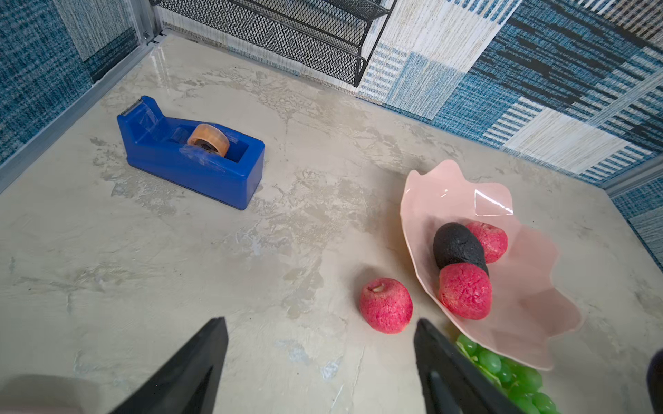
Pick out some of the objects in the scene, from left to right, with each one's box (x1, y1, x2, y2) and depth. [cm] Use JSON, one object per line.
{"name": "blue tape dispenser", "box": [117, 96, 265, 210], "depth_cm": 25.1}
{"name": "red round fruit", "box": [359, 278, 413, 334], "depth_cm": 23.3}
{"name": "pink scalloped bowl", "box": [400, 160, 583, 370], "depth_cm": 29.8}
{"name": "black avocado", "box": [433, 222, 488, 275], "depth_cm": 29.6}
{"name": "red round fruit", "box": [438, 263, 492, 320], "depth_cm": 24.4}
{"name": "green grape bunch", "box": [456, 334, 559, 414], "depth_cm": 23.7}
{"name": "red round fruit", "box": [466, 221, 508, 264], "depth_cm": 31.4}

